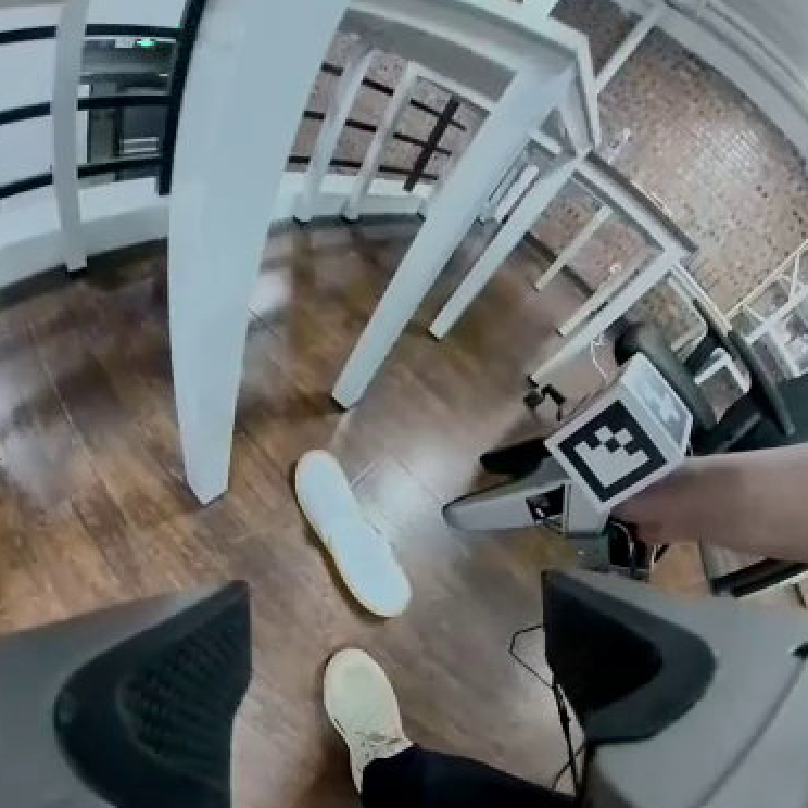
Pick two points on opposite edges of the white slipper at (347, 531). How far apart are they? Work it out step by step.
True size ≈ 35.8 cm
Edges: (303, 457), (397, 614)
Size in the image = √((397 - 303)² + (614 - 457)²) = 183 px
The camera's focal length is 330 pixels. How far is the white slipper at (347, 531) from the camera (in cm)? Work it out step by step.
Depth = focal length · true size / size in the image = 330 · 35.8 / 183 = 64.6 cm
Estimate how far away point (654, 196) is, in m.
2.197
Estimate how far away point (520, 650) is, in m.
0.646
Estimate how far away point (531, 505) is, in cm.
23.8
